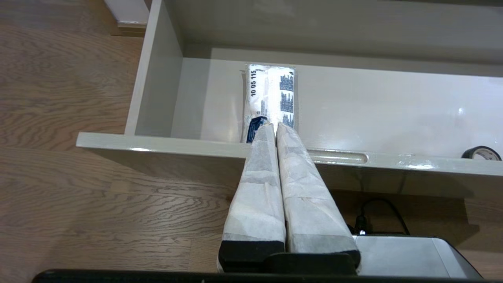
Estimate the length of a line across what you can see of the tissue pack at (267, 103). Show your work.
True span ≈ 10.1 cm
Opposite edges: (244, 103), (295, 105)
Apparent span = √((295 − 244)² + (105 − 103)²) = 51 px
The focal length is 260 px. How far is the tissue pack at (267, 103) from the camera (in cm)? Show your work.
Distance from the camera = focal length × true span ÷ apparent span = 260 × 10.1 ÷ 51 = 51.5 cm
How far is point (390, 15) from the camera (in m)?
0.461
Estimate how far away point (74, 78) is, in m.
1.025
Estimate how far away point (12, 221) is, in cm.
87.4
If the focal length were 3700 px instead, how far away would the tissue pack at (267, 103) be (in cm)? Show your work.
Distance from the camera = focal length × true span ÷ apparent span = 3700 × 10.1 ÷ 51 = 732.7 cm
